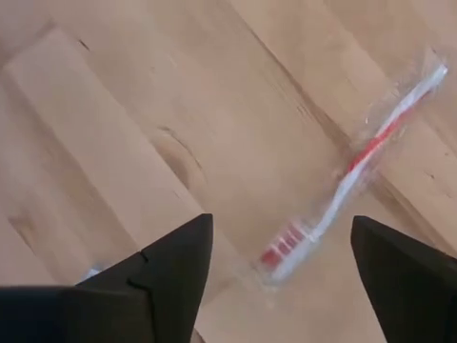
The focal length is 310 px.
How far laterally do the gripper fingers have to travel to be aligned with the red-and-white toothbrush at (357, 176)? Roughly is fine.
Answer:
Should be 2 inches to the right.
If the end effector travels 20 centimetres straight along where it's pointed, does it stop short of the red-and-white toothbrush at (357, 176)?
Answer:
no
